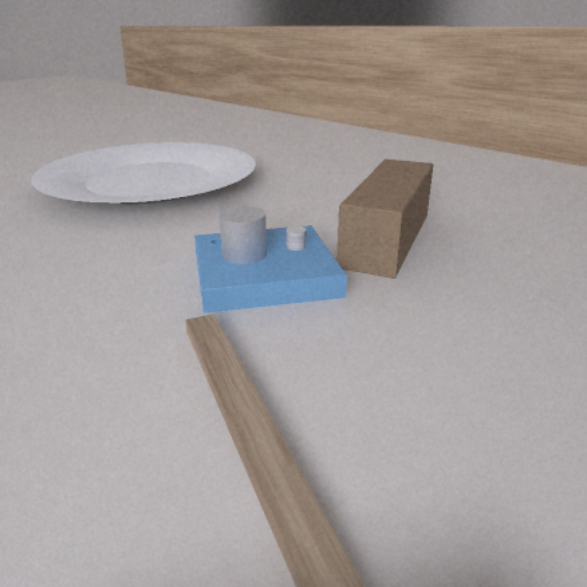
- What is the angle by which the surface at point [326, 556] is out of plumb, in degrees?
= 90
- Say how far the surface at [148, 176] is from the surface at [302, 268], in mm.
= 238
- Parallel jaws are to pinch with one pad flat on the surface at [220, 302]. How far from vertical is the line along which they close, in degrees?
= 90
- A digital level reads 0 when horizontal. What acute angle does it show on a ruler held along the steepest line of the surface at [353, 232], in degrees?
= 90
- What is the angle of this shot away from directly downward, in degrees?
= 60
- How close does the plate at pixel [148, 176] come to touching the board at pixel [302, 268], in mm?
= 68
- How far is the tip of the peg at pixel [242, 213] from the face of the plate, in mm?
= 24
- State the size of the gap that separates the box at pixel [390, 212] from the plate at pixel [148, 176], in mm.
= 109
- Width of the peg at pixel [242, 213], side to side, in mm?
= 24
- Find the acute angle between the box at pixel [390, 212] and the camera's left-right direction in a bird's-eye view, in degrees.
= 68
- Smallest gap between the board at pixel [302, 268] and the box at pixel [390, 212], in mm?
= 5
